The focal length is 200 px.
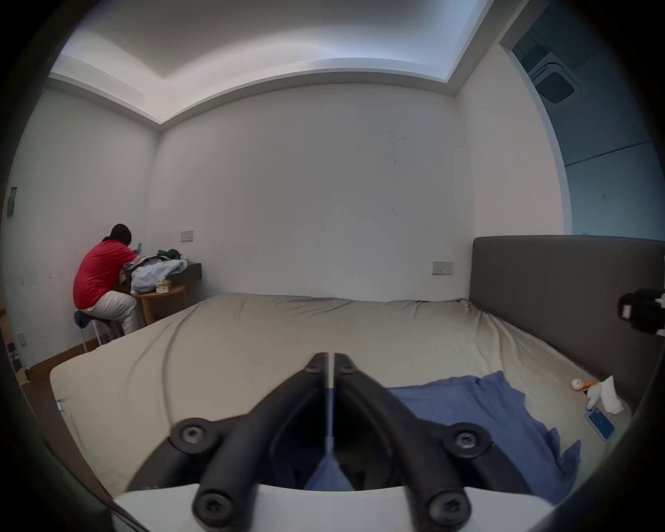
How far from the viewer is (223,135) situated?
1.374m

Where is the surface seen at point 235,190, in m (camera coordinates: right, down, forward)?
(-0.803, -0.630, 1.421)

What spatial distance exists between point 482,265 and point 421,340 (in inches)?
31.97

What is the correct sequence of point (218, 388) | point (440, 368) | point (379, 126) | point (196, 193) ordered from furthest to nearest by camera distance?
point (196, 193), point (379, 126), point (440, 368), point (218, 388)

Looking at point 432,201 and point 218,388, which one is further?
point 432,201

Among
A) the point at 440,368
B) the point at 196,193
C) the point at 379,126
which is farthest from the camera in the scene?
the point at 196,193

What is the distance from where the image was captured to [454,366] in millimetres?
552

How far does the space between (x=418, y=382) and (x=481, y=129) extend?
1688 mm

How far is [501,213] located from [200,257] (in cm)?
237.4

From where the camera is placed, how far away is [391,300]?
4.610 feet

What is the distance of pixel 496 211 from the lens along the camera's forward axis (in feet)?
3.275

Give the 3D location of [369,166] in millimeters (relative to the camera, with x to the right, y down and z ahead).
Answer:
(269, -742, 1312)

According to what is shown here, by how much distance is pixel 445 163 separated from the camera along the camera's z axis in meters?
1.247

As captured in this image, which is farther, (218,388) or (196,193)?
(196,193)

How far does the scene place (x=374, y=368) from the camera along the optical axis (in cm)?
59.9

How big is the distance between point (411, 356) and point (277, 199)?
1.337 meters

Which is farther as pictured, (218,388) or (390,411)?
(218,388)

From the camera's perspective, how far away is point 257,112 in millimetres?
1327

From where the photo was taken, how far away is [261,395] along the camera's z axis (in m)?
0.445

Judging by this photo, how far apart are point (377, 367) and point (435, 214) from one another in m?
1.182

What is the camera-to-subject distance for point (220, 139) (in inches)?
54.32

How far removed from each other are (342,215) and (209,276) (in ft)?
4.080

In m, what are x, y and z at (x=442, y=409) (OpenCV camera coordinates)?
(0.283, 0.368, 0.373)
